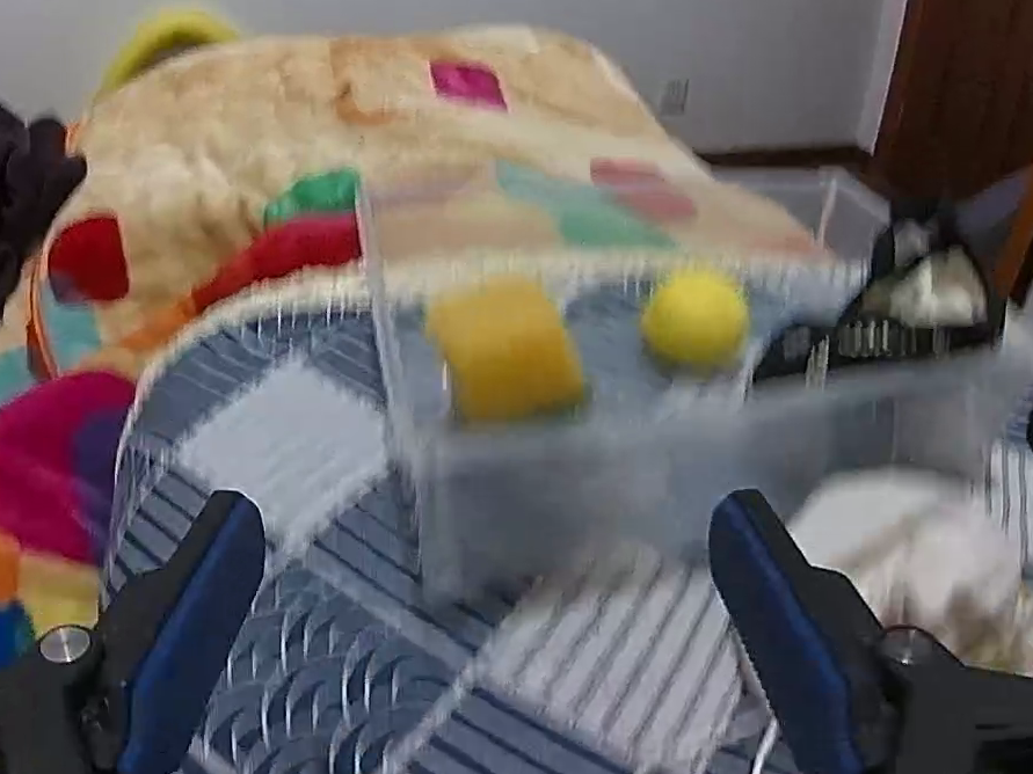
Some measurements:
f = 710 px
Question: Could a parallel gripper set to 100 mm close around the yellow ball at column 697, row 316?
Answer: Yep.

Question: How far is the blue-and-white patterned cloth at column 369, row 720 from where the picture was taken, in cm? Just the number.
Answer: 17.3

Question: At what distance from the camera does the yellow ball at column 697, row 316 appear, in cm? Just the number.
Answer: 29.4

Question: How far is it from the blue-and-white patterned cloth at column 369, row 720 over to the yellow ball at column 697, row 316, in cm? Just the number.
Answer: 20.4

